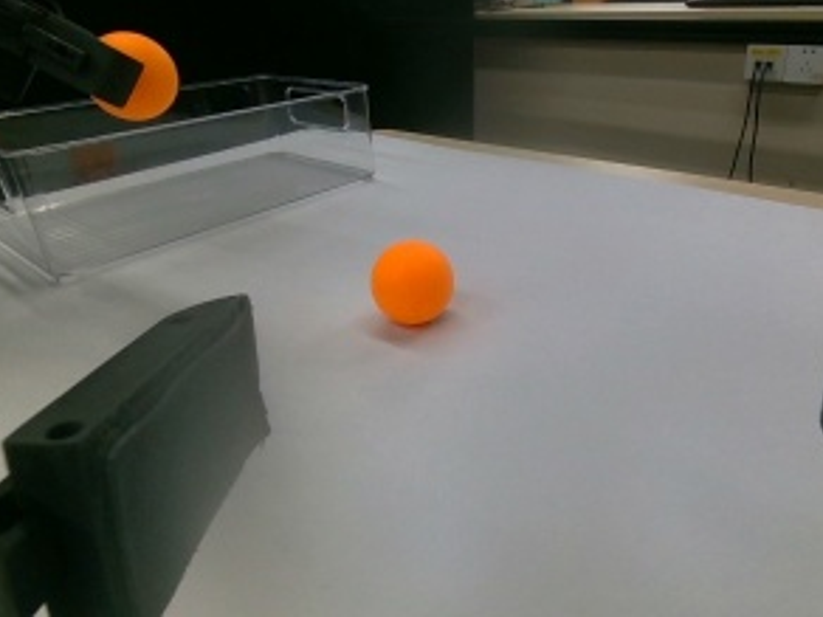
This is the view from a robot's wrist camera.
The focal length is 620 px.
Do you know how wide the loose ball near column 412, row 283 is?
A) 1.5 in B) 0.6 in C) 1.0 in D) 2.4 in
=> A
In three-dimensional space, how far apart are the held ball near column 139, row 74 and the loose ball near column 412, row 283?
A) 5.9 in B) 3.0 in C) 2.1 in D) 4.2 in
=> A
